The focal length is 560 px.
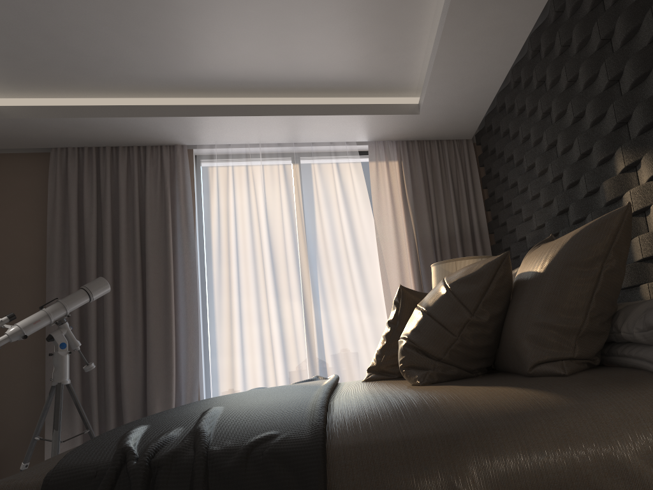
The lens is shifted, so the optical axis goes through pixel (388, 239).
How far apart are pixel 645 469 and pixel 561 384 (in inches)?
12.1

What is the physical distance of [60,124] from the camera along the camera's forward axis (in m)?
3.90

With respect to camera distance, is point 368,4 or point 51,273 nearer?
point 368,4

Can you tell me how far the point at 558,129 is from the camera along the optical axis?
3143 mm

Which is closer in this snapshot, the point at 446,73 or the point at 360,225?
the point at 446,73

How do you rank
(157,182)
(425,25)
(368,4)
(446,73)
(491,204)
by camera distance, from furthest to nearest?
(491,204)
(157,182)
(446,73)
(425,25)
(368,4)

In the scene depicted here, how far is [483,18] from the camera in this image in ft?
10.4

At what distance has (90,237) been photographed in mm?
4155

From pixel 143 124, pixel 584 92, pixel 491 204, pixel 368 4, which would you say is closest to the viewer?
pixel 584 92

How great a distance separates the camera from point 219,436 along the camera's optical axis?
1241mm

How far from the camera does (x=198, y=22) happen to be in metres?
3.22

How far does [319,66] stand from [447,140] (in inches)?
62.3

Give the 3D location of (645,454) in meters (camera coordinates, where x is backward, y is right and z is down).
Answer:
(-1.17, 0.53, 0.45)

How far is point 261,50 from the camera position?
11.7 ft

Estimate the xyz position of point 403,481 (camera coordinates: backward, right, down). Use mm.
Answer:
(-1138, 31, 491)

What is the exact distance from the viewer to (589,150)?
2.77m

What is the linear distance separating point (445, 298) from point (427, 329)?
0.12 m

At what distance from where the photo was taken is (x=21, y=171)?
4.28 metres

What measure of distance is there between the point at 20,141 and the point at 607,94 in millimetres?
4012

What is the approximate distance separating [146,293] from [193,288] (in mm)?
326

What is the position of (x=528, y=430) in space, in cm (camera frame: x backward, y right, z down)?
(-121, 30, 41)

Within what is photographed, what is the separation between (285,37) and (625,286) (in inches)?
95.6
